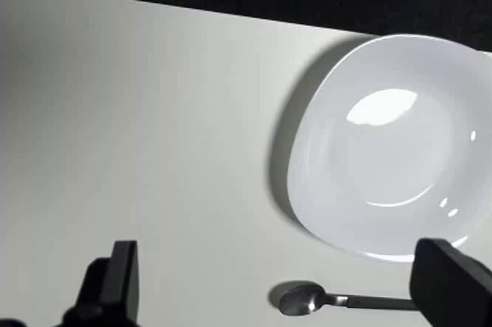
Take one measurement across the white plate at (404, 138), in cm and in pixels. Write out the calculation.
Physical span ≈ 21.4 cm
Edges: (376, 258), (431, 38)
Apparent span = √((431 − 376)² + (258 − 38)²) = 227 px
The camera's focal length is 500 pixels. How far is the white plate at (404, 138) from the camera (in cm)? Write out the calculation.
Depth = focal length × physical span ÷ apparent span = 500 × 21.4 ÷ 227 = 47.1 cm
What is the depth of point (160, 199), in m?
0.526
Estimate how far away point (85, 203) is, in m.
0.528
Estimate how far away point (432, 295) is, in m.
0.150
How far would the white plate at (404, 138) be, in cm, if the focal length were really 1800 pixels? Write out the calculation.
Depth = focal length × physical span ÷ apparent span = 1800 × 21.4 ÷ 227 = 169.7 cm
